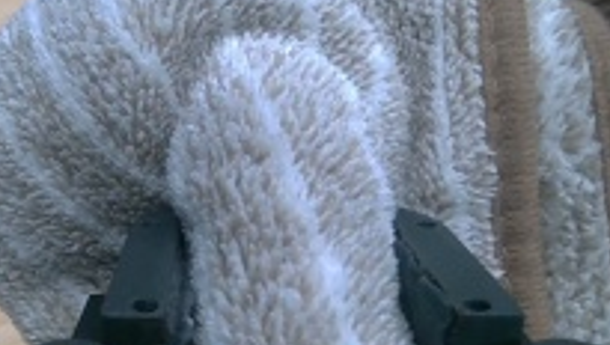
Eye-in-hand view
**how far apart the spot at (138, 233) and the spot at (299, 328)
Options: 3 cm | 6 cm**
3 cm

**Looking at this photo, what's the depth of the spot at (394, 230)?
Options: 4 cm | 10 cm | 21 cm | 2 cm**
10 cm

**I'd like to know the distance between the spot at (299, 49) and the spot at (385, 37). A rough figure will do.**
2 cm.

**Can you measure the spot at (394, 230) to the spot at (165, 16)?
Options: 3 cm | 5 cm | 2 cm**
5 cm

